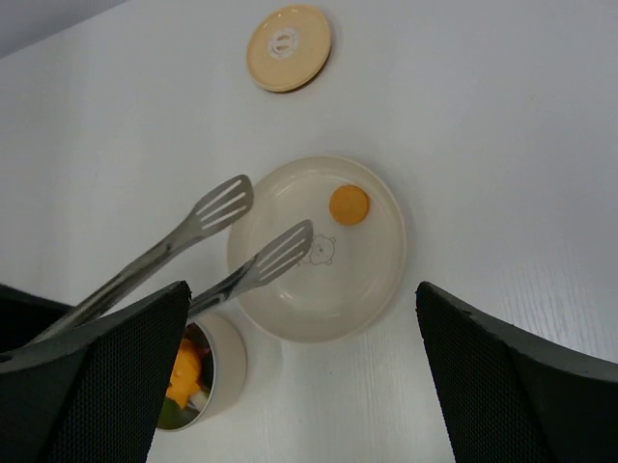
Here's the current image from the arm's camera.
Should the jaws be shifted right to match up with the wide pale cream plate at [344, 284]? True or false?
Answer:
True.
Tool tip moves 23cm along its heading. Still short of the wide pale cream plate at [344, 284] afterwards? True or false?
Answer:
False.
